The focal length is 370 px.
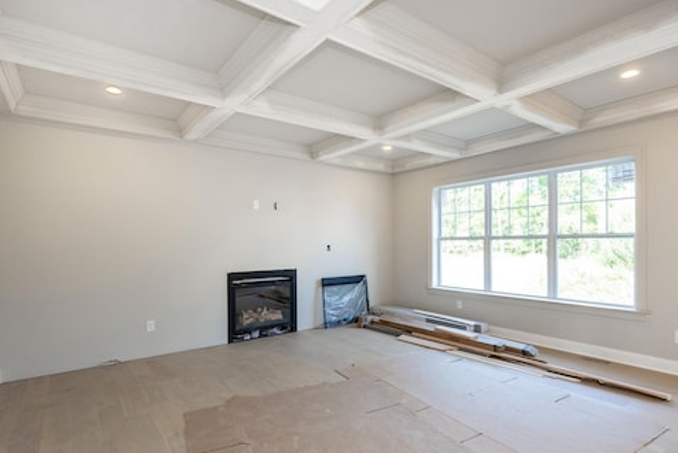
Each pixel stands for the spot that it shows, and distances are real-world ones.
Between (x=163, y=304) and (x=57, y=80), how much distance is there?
2.38 m

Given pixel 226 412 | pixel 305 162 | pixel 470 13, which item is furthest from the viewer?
pixel 305 162

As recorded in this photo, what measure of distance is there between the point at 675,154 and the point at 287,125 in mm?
3935

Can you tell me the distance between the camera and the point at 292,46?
7.85 feet

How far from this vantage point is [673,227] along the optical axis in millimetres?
3435

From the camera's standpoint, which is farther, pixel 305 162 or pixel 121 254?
pixel 305 162

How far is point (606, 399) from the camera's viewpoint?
2.81 metres

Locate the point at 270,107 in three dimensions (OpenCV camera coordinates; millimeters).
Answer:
(-617, -1070, 3469)

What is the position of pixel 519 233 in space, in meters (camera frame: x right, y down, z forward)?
(2.37, 0.10, 4.76)

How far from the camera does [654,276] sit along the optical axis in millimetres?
3528

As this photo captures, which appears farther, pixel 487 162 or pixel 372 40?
pixel 487 162

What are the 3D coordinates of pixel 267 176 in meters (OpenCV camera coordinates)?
(-0.97, -0.66, 5.17)

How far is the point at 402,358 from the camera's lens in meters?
3.90

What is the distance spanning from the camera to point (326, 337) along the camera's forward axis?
4884 millimetres

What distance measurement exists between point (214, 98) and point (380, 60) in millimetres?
1408

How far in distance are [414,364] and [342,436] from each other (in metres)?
1.57

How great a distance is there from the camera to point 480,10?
7.51ft

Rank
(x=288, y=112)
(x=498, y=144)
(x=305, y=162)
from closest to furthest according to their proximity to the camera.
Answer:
(x=288, y=112), (x=498, y=144), (x=305, y=162)

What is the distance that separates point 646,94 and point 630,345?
247cm

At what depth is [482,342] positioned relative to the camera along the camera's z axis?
4.04 metres

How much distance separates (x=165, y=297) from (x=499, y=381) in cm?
367

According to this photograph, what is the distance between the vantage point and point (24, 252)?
361cm

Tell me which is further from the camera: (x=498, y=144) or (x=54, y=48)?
(x=498, y=144)
